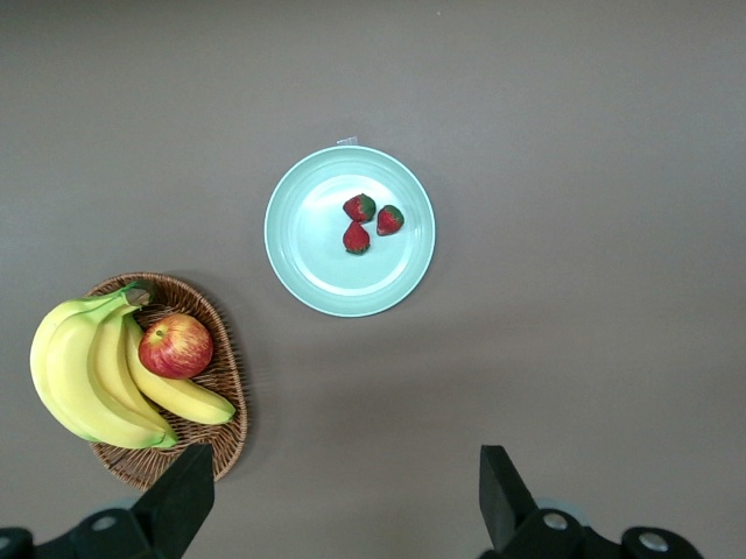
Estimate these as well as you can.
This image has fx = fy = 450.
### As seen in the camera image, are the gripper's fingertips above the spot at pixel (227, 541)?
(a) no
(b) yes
b

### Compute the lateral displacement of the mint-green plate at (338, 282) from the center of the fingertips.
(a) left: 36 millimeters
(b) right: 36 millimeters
a

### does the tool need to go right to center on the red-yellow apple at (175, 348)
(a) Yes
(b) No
b

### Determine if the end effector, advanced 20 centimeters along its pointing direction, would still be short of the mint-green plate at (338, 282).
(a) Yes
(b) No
a

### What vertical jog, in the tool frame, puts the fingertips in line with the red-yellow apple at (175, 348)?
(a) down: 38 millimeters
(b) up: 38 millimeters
a

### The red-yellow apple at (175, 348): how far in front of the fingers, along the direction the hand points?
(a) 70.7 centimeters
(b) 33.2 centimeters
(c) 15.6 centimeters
b

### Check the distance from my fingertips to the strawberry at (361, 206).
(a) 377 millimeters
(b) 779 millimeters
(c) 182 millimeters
a

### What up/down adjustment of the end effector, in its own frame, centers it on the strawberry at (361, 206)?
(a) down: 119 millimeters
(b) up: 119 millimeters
b

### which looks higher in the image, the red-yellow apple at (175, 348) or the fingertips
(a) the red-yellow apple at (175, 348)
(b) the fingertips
a

